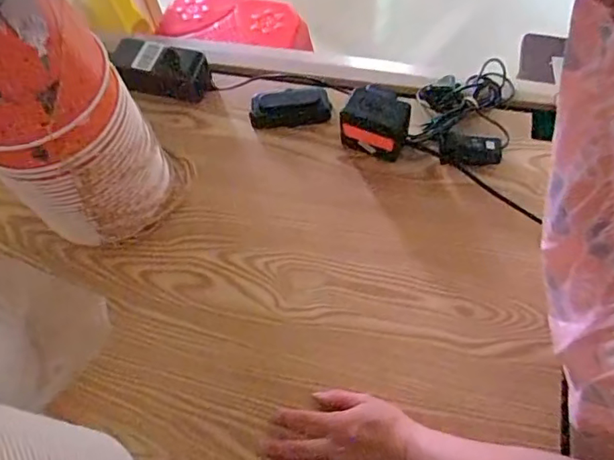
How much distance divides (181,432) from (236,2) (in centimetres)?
84.4

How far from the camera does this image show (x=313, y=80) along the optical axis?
0.74 metres

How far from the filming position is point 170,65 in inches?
27.44

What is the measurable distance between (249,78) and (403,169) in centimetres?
25.1

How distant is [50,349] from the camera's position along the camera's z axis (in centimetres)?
56.8

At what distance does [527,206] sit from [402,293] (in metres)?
0.19

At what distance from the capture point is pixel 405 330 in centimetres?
58.2

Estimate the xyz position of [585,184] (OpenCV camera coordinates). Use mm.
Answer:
(191, -32, 366)

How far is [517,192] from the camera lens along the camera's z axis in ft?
2.14

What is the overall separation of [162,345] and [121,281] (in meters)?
0.09

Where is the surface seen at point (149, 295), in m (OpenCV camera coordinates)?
(-0.180, 0.075, 0.607)

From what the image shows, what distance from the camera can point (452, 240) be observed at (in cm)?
63.0

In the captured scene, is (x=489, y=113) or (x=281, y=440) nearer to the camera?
(x=281, y=440)

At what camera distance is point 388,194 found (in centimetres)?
66.1

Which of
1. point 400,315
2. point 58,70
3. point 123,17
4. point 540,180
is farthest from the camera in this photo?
point 123,17

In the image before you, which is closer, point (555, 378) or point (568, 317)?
point (568, 317)

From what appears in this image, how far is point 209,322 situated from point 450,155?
1.162ft

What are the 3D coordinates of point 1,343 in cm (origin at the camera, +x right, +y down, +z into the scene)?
(-32.0, 11.9, 55.4)

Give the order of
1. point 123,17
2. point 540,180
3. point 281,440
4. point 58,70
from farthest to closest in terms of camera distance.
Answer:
1. point 123,17
2. point 540,180
3. point 281,440
4. point 58,70

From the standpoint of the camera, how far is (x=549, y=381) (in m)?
0.55

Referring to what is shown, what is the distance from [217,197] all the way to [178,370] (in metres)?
0.22

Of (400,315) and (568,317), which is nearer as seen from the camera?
(568,317)

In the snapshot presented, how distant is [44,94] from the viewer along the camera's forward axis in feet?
1.46
